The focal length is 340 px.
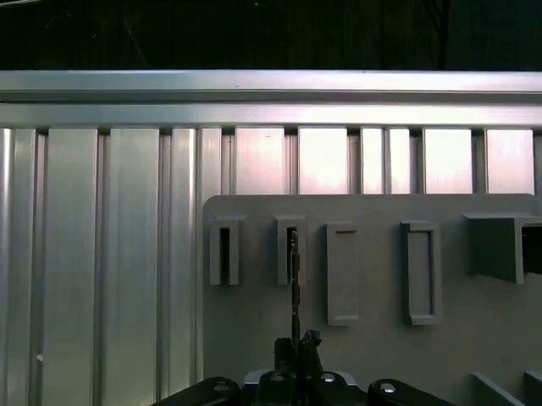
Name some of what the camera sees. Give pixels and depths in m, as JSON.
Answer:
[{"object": "raised grey block", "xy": [279, 255], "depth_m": 0.191}, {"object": "ribbed metal table", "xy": [119, 255], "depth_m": 0.207}]

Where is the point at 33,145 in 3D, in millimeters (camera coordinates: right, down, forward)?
(-149, -39, 210)

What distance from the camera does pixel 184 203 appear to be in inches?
8.20

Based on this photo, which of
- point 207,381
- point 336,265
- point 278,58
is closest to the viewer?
point 207,381

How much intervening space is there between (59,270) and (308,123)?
179 mm

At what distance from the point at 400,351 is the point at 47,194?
238 mm

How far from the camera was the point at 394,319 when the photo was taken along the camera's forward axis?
20.1 cm

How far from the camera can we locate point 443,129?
21.1cm

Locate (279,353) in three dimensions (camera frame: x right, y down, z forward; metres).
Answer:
(0.004, 0.062, 0.143)

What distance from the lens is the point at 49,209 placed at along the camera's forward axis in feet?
0.681

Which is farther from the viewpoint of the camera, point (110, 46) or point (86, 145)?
point (110, 46)

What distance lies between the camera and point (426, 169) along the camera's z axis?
21.0 cm

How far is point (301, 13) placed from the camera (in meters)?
1.029

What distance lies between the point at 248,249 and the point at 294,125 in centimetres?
8.2

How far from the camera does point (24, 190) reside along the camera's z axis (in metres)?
0.208

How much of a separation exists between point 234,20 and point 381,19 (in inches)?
17.97

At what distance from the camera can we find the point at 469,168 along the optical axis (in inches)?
8.26
